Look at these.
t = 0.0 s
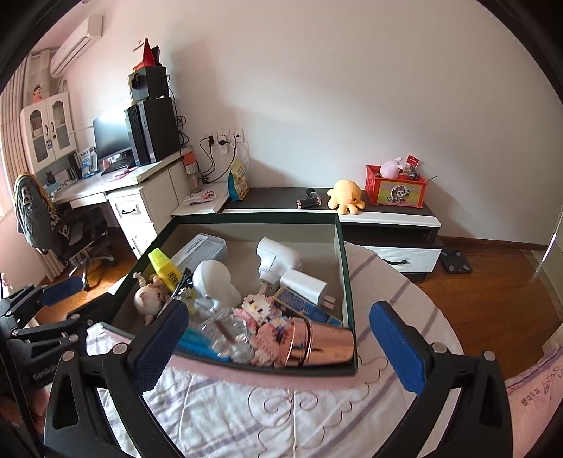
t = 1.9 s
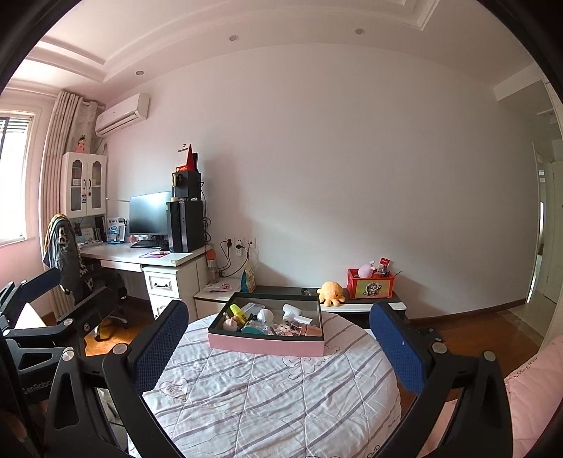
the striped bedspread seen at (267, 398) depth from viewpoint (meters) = 0.331
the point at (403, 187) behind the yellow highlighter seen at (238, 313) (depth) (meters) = 0.900
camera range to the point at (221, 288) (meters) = 1.505
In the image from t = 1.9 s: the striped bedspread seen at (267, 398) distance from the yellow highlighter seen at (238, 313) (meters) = 0.280
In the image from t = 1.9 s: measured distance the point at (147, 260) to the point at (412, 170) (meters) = 2.103
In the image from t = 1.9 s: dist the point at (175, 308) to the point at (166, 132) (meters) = 2.173
